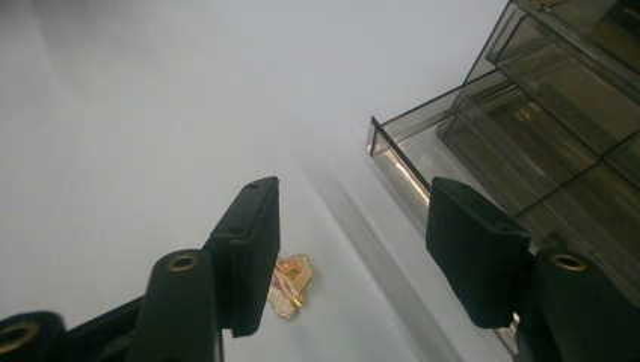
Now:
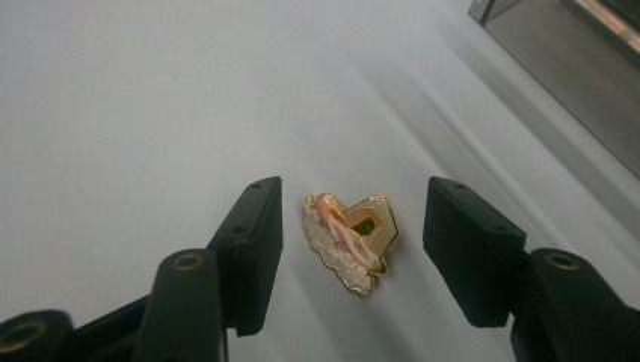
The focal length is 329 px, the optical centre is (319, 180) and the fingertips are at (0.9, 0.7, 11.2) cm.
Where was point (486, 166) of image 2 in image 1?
[378, 241]
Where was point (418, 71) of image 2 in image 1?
[342, 176]
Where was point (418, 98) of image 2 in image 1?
[340, 194]
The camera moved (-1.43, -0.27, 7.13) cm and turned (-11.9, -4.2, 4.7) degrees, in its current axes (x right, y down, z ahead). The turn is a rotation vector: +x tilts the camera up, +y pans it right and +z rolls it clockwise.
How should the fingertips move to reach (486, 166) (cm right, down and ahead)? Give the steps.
Match in image 1: (378, 241)
Lens distortion: small
Without the rotation = (378, 241) rotated by (11.9, 4.2, -4.7) degrees = (404, 166)
Shift in x = 404 − 486 = -82 px
Pixels from centre = 404 − 319 = 85 px
Depth = (focal length × move right − pixels from centre × move ahead) ÷ shift = (329 × (-1.43) − 85 × 7.13) ÷ (-82) = (-470.47 − 606.05) ÷ (-82) = -1076.52 ÷ (-82) = 13.1 cm
Right of the camera = (x − centre x) × depth ÷ focal length = (486 − 319) × 13.1 ÷ 329 = 6.6 cm
Down from the camera = (y − centre y) × depth ÷ focal length = (166 − 180) × 13.1 ÷ 329 = -0.6 cm
Offset = (right, down, depth) − fingertips = (6.6, -0.6, 13.1) − (0.9, 0.7, 11.2) = (5.7, -1.3, 1.9) cm
Between the fingers? no
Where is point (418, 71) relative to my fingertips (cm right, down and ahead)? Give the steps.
Match in image 1: (342, 176)
Lens distortion: small
Without the rotation = (342, 176) rotated by (11.9, 4.2, -4.7) degrees = (364, 103)
Shift in x = 364 − 418 = -54 px
Pixels from centre = 364 − 319 = 45 px
Depth = (focal length × move right − pixels from centre × move ahead) ÷ shift = (329 × (-1.43) − 45 × 7.13) ÷ (-54) = (-470.47 − 320.85) ÷ (-54) = -791.32 ÷ (-54) = 14.7 cm
Right of the camera = (x − centre x) × depth ÷ focal length = (418 − 319) × 14.7 ÷ 329 = 4.4 cm
Down from the camera = (y − centre y) × depth ÷ focal length = (71 − 180) × 14.7 ÷ 329 = -4.9 cm
Offset = (right, down, depth) − fingertips = (4.4, -4.9, 14.7) − (0.9, 0.7, 11.2) = (3.5, -5.6, 3.5) cm
Between the fingers? no
